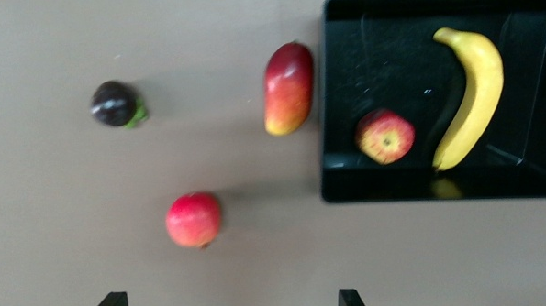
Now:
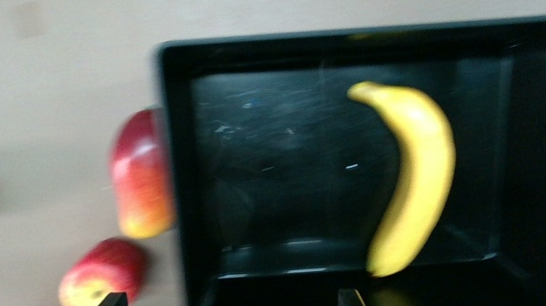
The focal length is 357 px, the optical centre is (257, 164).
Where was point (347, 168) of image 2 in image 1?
[424, 92]
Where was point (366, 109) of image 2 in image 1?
[443, 48]
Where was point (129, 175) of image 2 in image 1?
[279, 88]
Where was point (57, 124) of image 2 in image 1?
[219, 52]
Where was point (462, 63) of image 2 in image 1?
[515, 17]
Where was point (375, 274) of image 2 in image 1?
[439, 168]
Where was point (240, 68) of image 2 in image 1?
[356, 15]
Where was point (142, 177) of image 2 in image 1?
[287, 90]
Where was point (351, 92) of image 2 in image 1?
[436, 35]
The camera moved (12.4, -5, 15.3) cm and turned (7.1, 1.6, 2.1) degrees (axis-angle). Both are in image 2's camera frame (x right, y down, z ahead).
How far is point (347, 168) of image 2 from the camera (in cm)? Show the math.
Same point in image 1: (424, 92)
Lens distortion: small
Corrected for the turn = (424, 92) rotated by (-7.1, -1.6, -2.1) degrees = (407, 132)
Disparity in x = 407 - 347 = 60 px
Pixels from centre = 407 - 257 = 150 px
Depth = (focal length * move right - pixels from centre * move ahead) / disparity = (357 * 12.4 - 150 * 15.3) / 60 = (4426.8 - 2295) / 60 = 2131.8 / 60 = 35.5 cm
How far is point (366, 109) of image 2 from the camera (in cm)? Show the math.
Same point in image 1: (443, 48)
Lens distortion: small
Corrected for the turn = (443, 48) rotated by (-7.1, -1.6, -2.1) degrees = (421, 90)
Disparity in x = 421 - 366 = 55 px
Pixels from centre = 421 - 257 = 164 px
Depth = (focal length * move right - pixels from centre * move ahead) / disparity = (357 * 12.4 - 164 * 15.3) / 55 = (4426.8 - 2509.2) / 55 = 1917.6 / 55 = 34.9 cm
